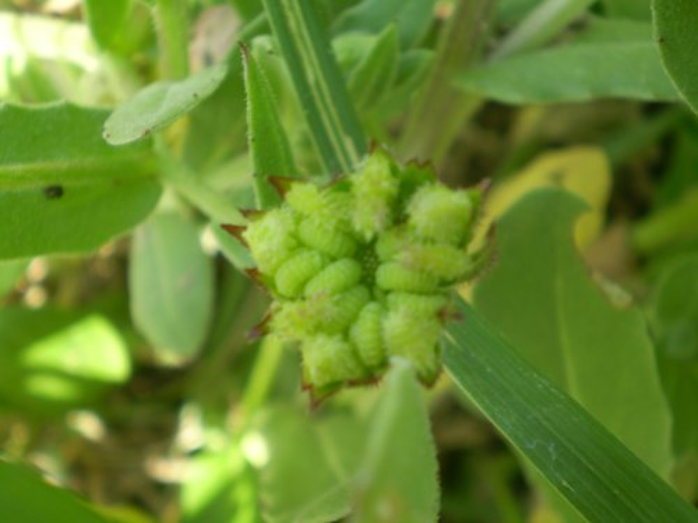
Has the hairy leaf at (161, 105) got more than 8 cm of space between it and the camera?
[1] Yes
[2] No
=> 1
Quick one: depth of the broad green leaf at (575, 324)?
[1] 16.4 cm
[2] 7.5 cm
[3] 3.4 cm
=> 1
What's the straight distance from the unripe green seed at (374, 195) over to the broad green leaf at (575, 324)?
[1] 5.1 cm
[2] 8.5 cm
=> 1
